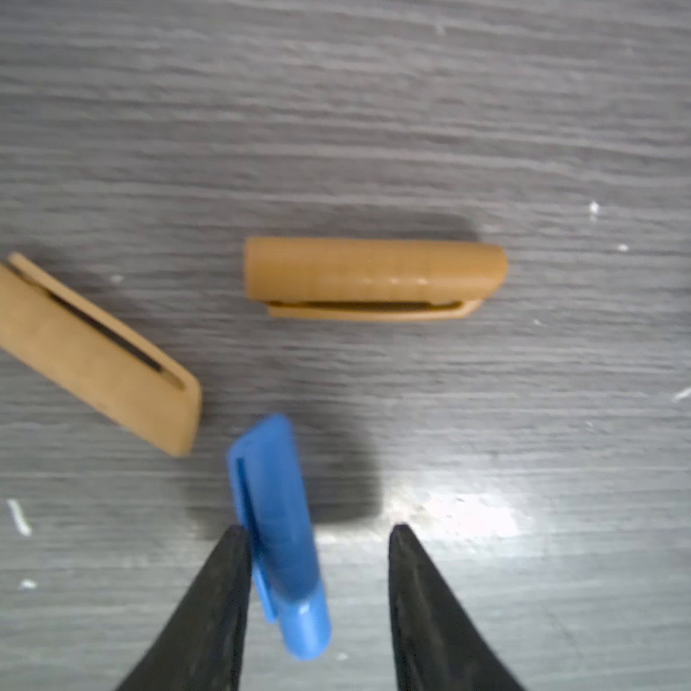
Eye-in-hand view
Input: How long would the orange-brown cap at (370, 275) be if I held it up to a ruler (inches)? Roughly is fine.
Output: 2
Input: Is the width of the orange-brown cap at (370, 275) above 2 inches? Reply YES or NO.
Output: NO
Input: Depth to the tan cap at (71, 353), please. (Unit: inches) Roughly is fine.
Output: 3
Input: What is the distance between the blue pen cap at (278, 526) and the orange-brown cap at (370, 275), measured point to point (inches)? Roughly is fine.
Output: 2
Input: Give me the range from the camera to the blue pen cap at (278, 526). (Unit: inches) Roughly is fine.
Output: 4
